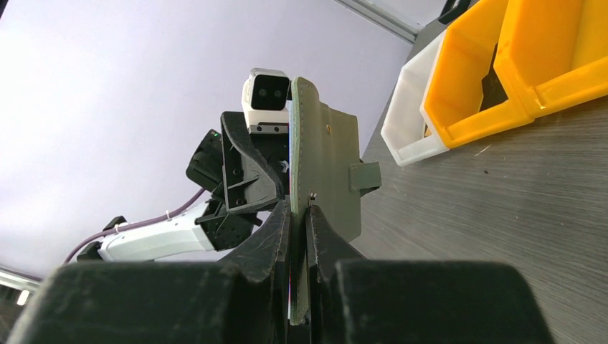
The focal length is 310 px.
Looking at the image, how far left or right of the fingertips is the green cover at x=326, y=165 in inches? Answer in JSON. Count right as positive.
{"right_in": 0.5}
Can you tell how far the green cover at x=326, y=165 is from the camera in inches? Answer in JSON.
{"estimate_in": 6.1}
